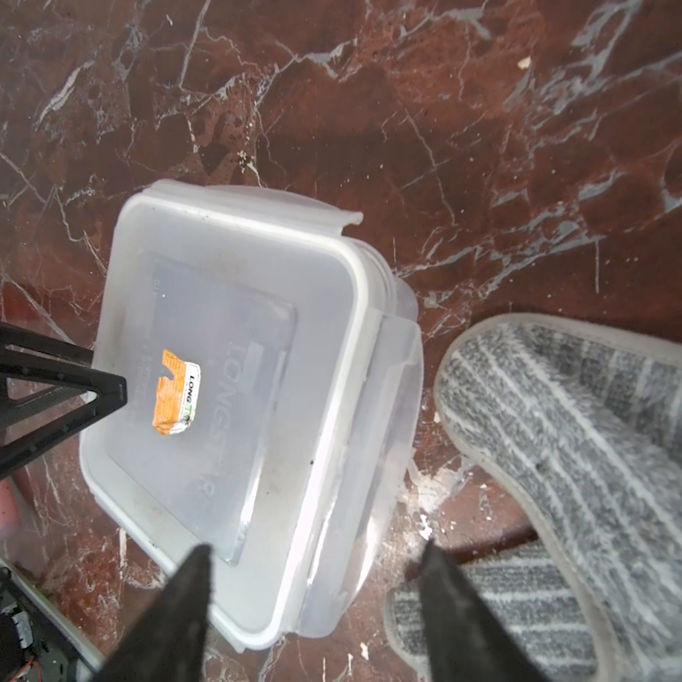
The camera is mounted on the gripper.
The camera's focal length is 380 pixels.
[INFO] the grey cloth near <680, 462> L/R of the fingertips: right
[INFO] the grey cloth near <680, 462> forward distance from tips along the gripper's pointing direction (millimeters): 51
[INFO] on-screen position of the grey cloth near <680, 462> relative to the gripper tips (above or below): above
